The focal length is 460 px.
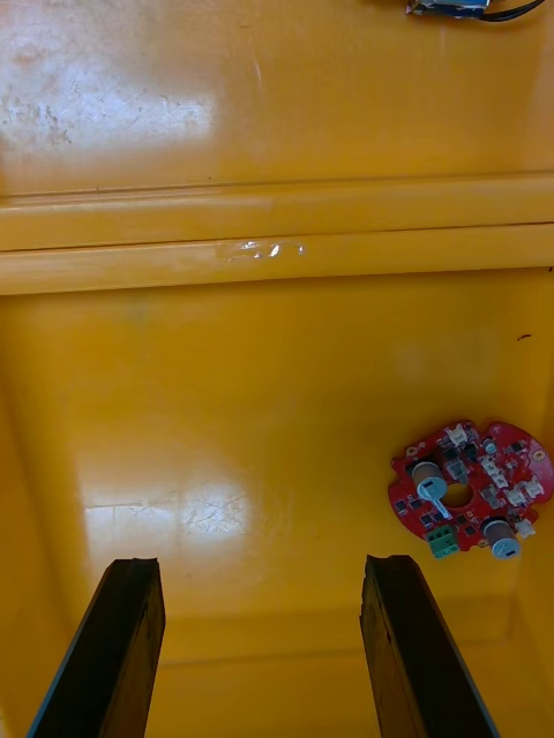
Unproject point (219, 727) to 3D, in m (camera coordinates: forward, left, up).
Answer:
(0.285, 0.029, -0.235)

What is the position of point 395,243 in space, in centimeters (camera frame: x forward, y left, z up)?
(16.2, -4.6, 4.1)

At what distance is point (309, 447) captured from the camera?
26.1 centimetres

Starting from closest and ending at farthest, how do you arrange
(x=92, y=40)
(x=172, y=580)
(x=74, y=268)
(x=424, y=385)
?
1. (x=74, y=268)
2. (x=92, y=40)
3. (x=424, y=385)
4. (x=172, y=580)

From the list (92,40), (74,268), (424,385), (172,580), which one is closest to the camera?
(74,268)

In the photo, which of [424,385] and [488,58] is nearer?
[488,58]

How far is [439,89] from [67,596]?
0.356m

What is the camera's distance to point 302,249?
162 mm

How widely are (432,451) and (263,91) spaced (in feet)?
0.669

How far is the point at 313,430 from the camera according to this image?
25.7cm

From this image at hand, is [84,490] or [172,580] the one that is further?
[172,580]

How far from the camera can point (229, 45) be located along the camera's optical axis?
0.643ft

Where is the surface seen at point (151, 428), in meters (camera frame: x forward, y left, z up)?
(0.254, 0.064, -0.039)

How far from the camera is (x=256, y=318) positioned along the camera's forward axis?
0.772ft

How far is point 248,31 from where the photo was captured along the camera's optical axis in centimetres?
19.4

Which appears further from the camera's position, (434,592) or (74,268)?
(434,592)

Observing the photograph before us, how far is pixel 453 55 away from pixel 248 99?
3.65 inches

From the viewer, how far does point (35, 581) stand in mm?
268

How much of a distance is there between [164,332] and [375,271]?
0.118 meters

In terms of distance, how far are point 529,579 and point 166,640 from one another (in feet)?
0.801

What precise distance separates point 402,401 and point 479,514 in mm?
89

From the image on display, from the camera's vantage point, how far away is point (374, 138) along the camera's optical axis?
0.209 m

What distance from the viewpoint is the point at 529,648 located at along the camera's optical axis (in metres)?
0.299
